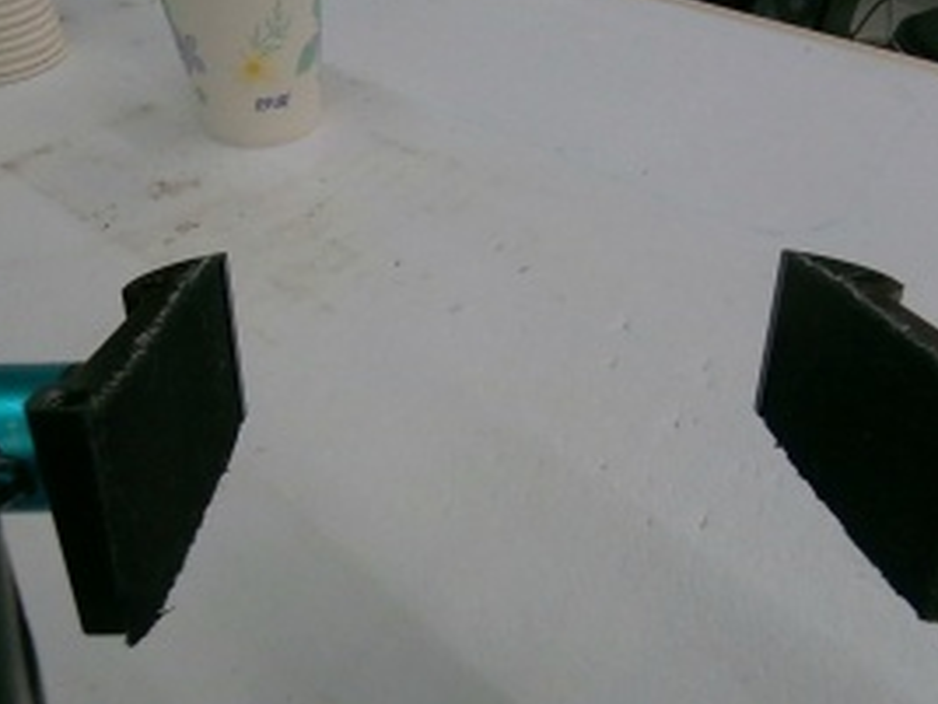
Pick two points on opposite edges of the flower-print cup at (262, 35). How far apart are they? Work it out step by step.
Physical size ≈ 5.7 cm
Endpoints: (176, 35), (320, 35)
Size in the image = 320 − 176 = 144 px
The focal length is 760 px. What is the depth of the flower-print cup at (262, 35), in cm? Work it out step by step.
Distance from the camera = focal length × physical size ÷ size in the image = 760 × 5.7 ÷ 144 = 30.1 cm
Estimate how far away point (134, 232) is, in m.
0.28
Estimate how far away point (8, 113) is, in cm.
35.4
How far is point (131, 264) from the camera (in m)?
0.27
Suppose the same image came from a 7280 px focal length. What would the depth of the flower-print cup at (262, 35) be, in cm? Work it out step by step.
Distance from the camera = focal length × physical size ÷ size in the image = 7280 × 5.7 ÷ 144 = 288.2 cm
